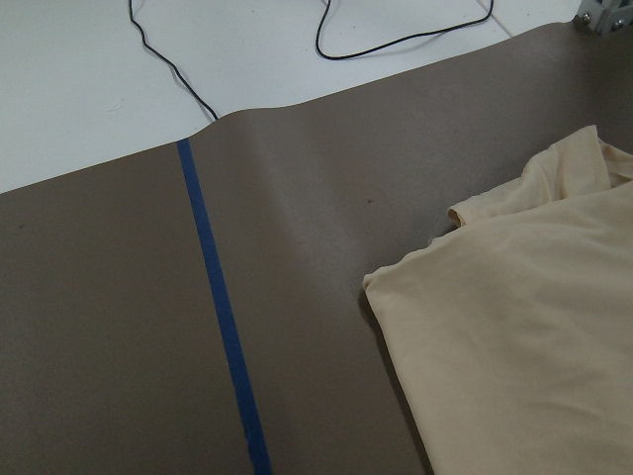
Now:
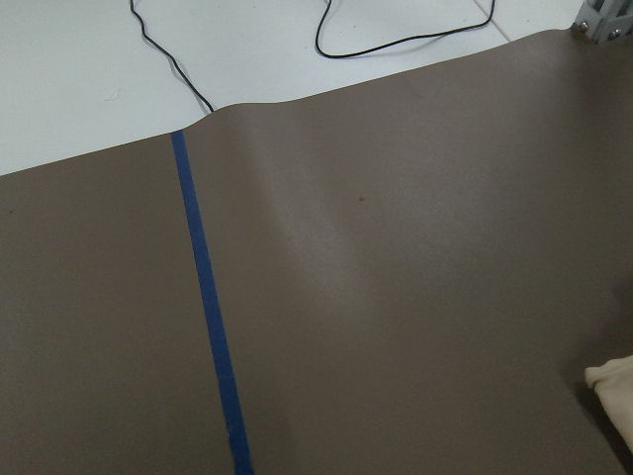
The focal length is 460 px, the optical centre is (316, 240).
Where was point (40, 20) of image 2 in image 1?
[41, 33]
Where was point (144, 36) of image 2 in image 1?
[145, 45]
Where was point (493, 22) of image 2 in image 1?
[493, 17]
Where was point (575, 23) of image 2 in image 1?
[577, 15]
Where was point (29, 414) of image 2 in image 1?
[48, 428]
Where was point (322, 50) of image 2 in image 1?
[323, 52]
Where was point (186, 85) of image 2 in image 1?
[189, 93]
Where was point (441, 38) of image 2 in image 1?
[441, 35]
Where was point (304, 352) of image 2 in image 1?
[319, 357]
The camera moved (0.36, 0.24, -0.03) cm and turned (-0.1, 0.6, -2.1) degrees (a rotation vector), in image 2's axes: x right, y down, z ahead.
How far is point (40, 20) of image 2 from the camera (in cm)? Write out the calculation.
In image 1: (41, 33)
Lens distortion: small
Corrected for the turn = (41, 33) rotated by (0.1, -0.6, 2.1) degrees = (42, 21)
Shift in x = 42 - 40 = 2 px, too small to triangulate
Depth by eye ~ 65.5 cm
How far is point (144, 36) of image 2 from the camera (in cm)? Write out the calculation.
In image 1: (145, 45)
Lens distortion: small
Corrected for the turn = (145, 45) rotated by (0.1, -0.6, 2.1) degrees = (147, 37)
Shift in x = 147 - 144 = 3 px, too small to triangulate
Depth by eye ~ 62.3 cm
